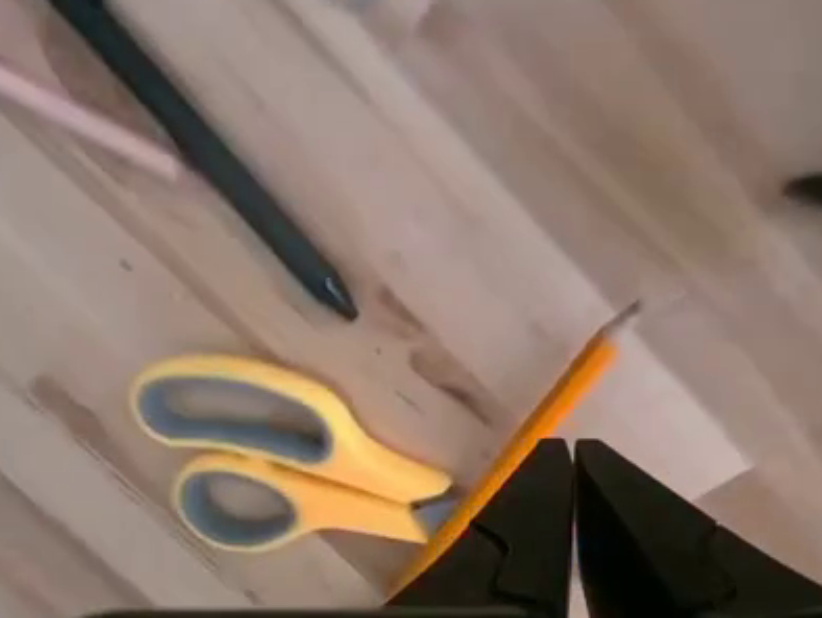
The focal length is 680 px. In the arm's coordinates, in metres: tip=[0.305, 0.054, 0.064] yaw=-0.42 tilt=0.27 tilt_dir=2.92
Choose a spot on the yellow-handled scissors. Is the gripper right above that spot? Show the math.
Yellow-handled scissors: pixel (343, 483)
Spot straight below the gripper: (630, 311)
Error right in the picture ~ -0.085 m
Error up in the picture ~ -0.063 m
Picture right, in the arm's axes = (cos(yaw), sin(yaw)) = (cos(-0.42), sin(-0.42)) = (0.913, -0.408)
Picture up, in the arm's axes = (-sin(yaw), cos(yaw)) = (0.408, 0.913)
Move = error right * picture right + error up * picture up = -0.085 * (0.913, -0.408) + (-0.063) * (0.408, 0.913) = (-0.103, -0.023) m
New position = tip + move = (0.305, 0.054) + (-0.103, -0.023) = (0.202, 0.031) m
Length of the move = sqrt((-0.103)**2 + (-0.023)**2) = 0.106 m
Lined up (within 0.02 m)? 0.106 >= 0.02, so no
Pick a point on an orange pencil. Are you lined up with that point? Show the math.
Orange pencil: pixel (593, 360)
Spot straight below the gripper: (630, 311)
Error right in the picture ~ -0.008 m
Error up in the picture ~ -0.012 m
Picture right, in the arm's axes = (cos(yaw), sin(yaw)) = (cos(-0.42), sin(-0.42)) = (0.913, -0.408)
Picture up, in the arm's axes = (-sin(yaw), cos(yaw)) = (0.408, 0.913)
Move = error right * picture right + error up * picture up = -0.008 * (0.913, -0.408) + (-0.012) * (0.408, 0.913) = (-0.012, -0.008) m
New position = tip + move = (0.305, 0.054) + (-0.012, -0.008) = (0.293, 0.046) m
Length of the move = sqrt((-0.012)**2 + (-0.008)**2) = 0.014 m
Lined up (within 0.02 m)? 0.014 < 0.02, so yes
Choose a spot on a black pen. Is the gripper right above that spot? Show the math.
Black pen: pixel (199, 145)
Spot straight below the gripper: (630, 311)
Error right in the picture ~ -0.112 m
Error up in the picture ~ 0.039 m
Picture right, in the arm's axes = (cos(yaw), sin(yaw)) = (cos(-0.42), sin(-0.42)) = (0.913, -0.408)
Picture up, in the arm's axes = (-sin(yaw), cos(yaw)) = (0.408, 0.913)
Move = error right * picture right + error up * picture up = -0.112 * (0.913, -0.408) + 0.039 * (0.408, 0.913) = (-0.086, 0.081) m
New position = tip + move = (0.305, 0.054) + (-0.086, 0.081) = (0.219, 0.135) m
Length of the move = sqrt((-0.086)**2 + 0.081**2) = 0.118 m
Lined up (within 0.02 m)? 0.118 >= 0.02, so no
